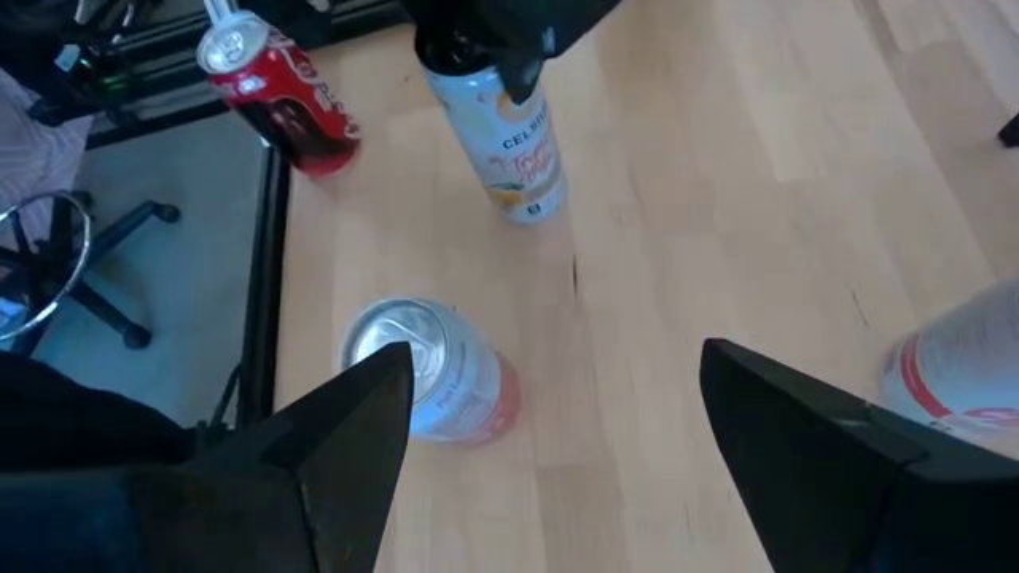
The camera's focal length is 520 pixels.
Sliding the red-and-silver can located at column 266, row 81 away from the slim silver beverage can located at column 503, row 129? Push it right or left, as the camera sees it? Left
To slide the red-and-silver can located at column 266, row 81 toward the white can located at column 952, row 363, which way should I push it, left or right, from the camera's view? Right
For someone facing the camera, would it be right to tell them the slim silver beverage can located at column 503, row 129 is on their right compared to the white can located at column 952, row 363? Yes
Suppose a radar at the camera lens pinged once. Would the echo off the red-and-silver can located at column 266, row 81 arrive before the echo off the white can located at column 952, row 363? No
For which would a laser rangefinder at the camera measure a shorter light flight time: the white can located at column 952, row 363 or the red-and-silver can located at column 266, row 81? The white can
